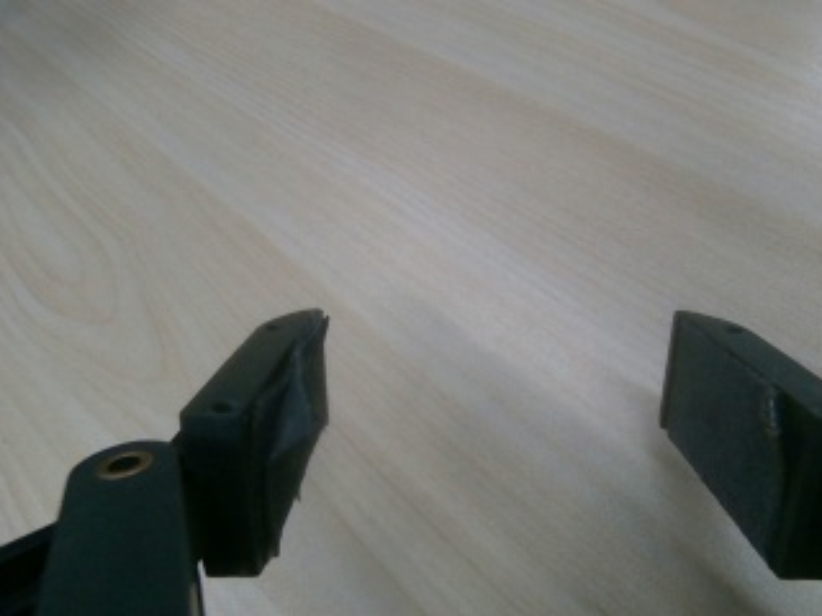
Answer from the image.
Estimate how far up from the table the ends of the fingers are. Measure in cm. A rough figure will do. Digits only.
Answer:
2
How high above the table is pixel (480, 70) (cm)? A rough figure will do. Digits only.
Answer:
0
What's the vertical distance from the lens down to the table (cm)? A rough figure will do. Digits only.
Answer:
12
